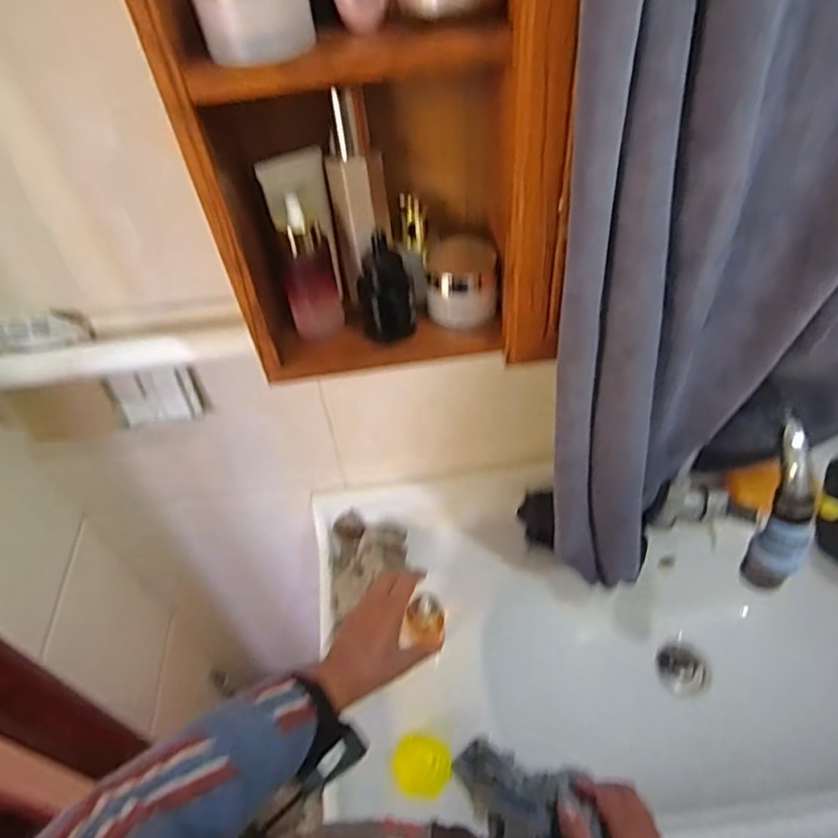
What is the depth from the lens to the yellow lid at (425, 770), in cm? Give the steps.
Edge pixels: (421, 732), (421, 799)
Actual size across the view ≈ 7.1 cm
Size in the image = 799 - 732 = 67 px
Focal length ≈ 610 px
Depth = focal length × actual size / size in the image = 610 × 7.1 / 67 = 64.6 cm
